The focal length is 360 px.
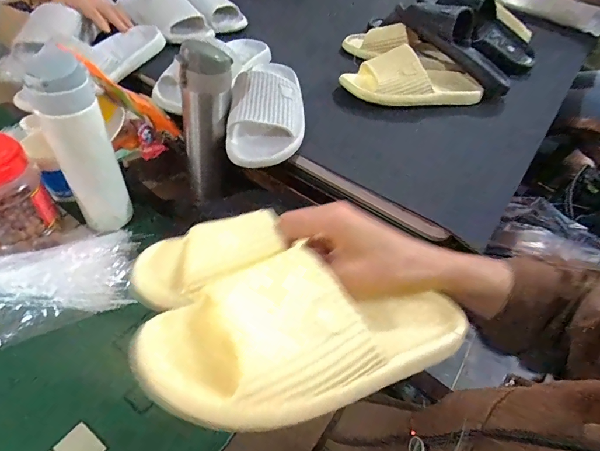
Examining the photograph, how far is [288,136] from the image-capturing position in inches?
19.64

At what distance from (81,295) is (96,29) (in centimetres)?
54.5

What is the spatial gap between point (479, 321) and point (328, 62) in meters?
1.20

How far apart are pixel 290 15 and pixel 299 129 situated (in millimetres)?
911

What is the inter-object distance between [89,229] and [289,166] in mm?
305

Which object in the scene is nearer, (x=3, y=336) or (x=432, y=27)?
(x=3, y=336)

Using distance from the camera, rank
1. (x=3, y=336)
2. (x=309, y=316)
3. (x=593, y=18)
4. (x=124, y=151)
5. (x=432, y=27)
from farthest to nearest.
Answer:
(x=593, y=18) > (x=432, y=27) > (x=124, y=151) > (x=3, y=336) > (x=309, y=316)

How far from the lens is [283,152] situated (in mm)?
475

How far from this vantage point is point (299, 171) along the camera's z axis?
0.51 meters

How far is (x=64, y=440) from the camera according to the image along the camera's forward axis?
0.34 m

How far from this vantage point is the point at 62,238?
0.50 metres

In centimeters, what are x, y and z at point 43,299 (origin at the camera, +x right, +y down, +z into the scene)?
(-29.3, 8.4, 41.4)

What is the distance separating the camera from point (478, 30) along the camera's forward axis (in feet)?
2.37

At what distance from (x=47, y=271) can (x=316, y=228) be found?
1.149 ft

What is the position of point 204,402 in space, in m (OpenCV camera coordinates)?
(-0.050, 0.092, 0.189)

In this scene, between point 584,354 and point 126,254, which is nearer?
point 584,354

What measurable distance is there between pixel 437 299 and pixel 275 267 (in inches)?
6.46

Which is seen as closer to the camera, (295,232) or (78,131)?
(295,232)

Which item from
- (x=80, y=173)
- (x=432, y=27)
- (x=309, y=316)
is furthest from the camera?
(x=432, y=27)

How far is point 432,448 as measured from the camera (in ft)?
0.88

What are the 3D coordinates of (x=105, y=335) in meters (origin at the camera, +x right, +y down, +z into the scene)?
(-0.217, 0.122, 0.403)

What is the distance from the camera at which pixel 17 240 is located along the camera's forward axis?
459 mm

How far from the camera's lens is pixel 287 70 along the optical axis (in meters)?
0.65
